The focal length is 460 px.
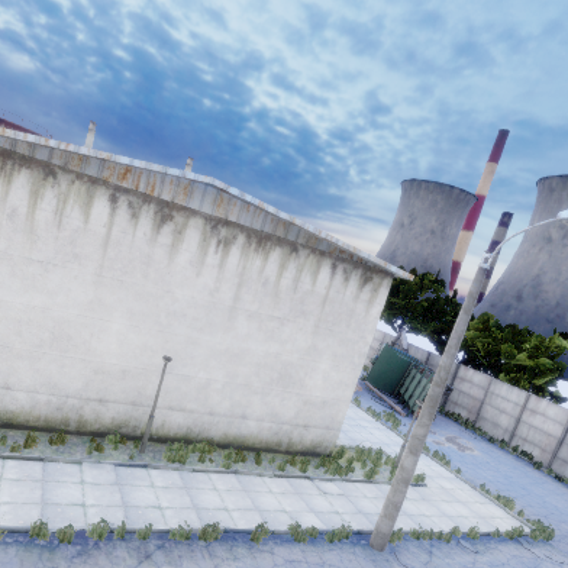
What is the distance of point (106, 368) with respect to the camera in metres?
14.2

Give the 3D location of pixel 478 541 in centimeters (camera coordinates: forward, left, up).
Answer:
(1561, -664, -887)

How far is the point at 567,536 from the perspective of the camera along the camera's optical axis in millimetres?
18654

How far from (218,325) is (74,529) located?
7720 mm

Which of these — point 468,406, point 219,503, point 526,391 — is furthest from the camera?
point 468,406

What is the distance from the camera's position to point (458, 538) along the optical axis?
1553 cm

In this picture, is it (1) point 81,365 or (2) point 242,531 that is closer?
(2) point 242,531

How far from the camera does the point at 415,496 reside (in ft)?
58.5

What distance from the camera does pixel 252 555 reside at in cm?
1100

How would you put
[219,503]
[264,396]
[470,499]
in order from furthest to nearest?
[470,499] → [264,396] → [219,503]

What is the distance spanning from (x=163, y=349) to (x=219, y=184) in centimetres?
558

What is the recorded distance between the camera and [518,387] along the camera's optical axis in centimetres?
3225

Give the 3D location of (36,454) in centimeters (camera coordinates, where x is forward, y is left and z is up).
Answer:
(1233, 713, -492)

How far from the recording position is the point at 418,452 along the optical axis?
1299 cm

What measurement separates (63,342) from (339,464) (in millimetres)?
11387

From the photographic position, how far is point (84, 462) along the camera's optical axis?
12.5 metres

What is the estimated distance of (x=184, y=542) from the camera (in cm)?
1064

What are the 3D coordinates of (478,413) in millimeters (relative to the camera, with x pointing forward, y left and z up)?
(32616, -13397, -9172)

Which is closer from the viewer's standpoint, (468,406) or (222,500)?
(222,500)

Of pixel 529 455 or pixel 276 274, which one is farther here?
pixel 529 455

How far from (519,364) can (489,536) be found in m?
19.2

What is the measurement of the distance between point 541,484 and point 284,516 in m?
17.8

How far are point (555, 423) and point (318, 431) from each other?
1791 centimetres
